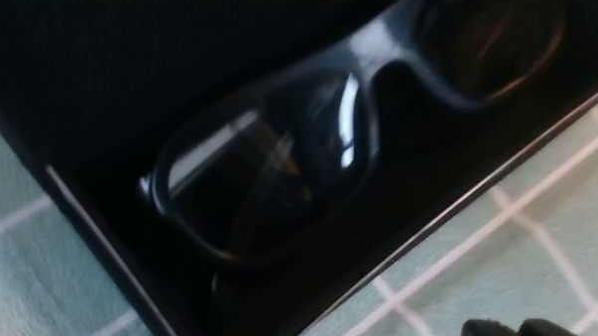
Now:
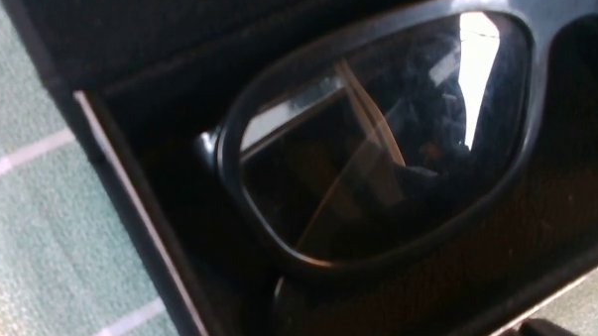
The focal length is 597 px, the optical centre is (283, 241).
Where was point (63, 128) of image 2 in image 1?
[40, 196]
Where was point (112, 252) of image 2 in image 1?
[83, 286]
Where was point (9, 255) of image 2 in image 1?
[5, 295]
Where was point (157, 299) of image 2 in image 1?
[120, 318]
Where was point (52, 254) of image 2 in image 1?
[36, 291]
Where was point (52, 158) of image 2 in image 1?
[32, 220]
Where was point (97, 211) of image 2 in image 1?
[69, 256]
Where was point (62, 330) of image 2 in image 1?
out of view
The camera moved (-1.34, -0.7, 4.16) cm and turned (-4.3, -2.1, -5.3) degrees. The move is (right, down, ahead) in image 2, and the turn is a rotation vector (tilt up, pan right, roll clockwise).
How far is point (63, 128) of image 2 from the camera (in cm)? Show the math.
Match in image 1: (40, 196)
Lens distortion: small
With the camera's turn undone = (40, 196) rotated by (4.3, 2.1, 5.3) degrees = (70, 130)
Shift in x = 70 - 63 = 7 px, too small to triangulate
Depth ~ 12.2 cm
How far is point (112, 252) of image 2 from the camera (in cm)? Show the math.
Match in image 1: (83, 286)
Lens distortion: small
With the camera's turn undone = (83, 286) rotated by (4.3, 2.1, 5.3) degrees = (106, 224)
Shift in y = 224 - 252 = -28 px
Pixels from centre = 224 - 241 = -17 px
Depth = (focal length * move down - pixels from centre * move ahead) / shift = (597 * (-0.7) - (-17) * 4.16) / (-28) = (-417.9 - (-70.72)) / (-28) = -347.18 / (-28) = 12.4 cm
